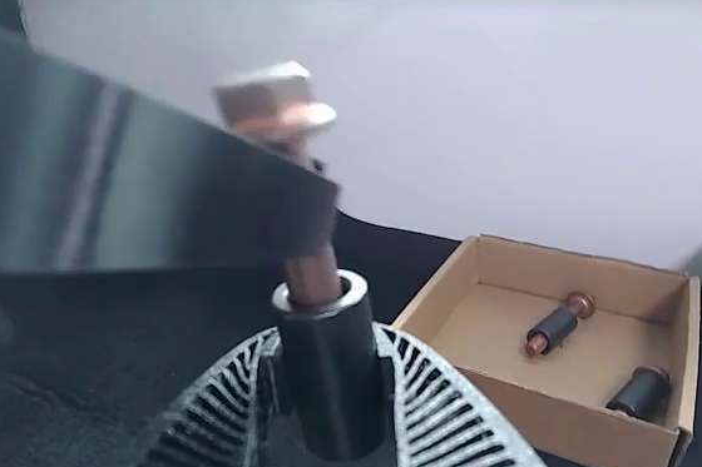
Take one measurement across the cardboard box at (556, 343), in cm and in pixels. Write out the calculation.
Real size ≈ 16.7 cm
Edge pixels: (415, 296), (696, 390)
Size in the image = √((696 − 415)² + (390 − 296)²) = 296 px
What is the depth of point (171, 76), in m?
0.571
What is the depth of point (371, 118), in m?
0.496
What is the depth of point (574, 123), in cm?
42.6
